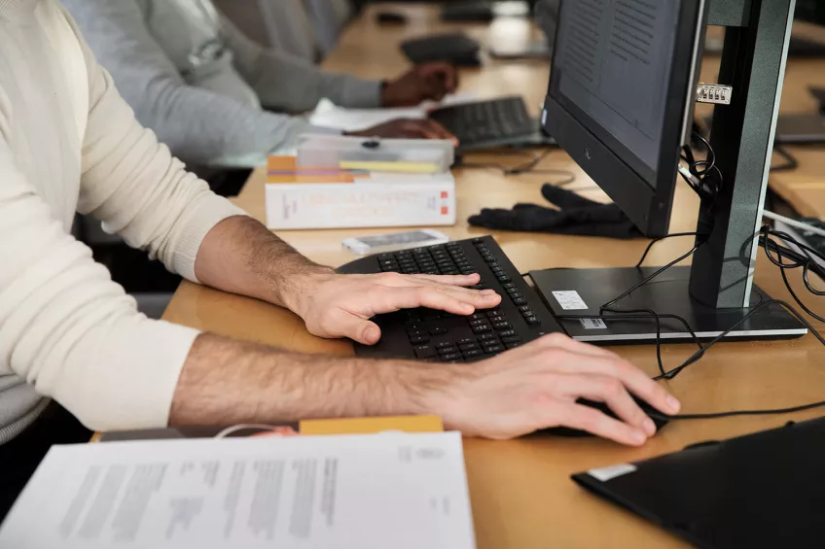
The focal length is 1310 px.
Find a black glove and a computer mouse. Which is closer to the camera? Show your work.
Black glove: pixel (562, 217), depth ≈ 140.4 cm
Computer mouse: pixel (610, 413), depth ≈ 102.2 cm
Compare the depths: 102.2 < 140.4
Closer: computer mouse
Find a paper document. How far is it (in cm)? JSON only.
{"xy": [376, 115], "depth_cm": 197.9}
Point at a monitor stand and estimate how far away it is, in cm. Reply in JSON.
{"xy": [650, 298], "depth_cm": 120.2}
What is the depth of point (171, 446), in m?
0.950
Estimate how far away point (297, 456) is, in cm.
93.9
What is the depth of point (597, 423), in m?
0.996
